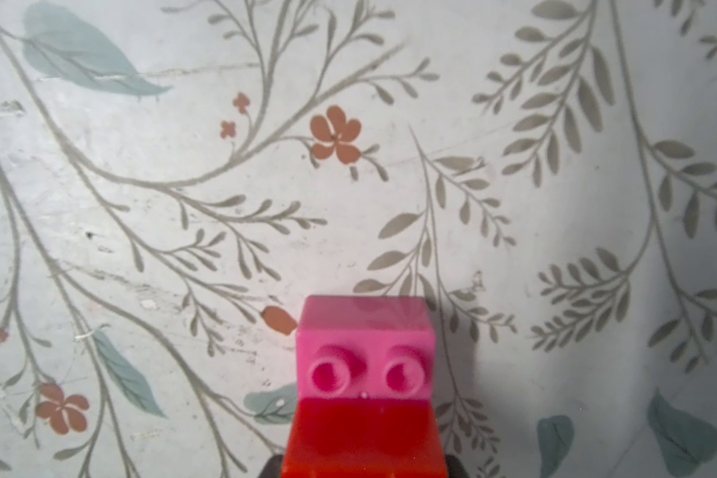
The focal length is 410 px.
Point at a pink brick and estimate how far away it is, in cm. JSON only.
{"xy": [367, 340], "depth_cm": 9.4}
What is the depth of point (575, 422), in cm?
12.1
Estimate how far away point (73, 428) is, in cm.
11.9
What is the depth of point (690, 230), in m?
0.106
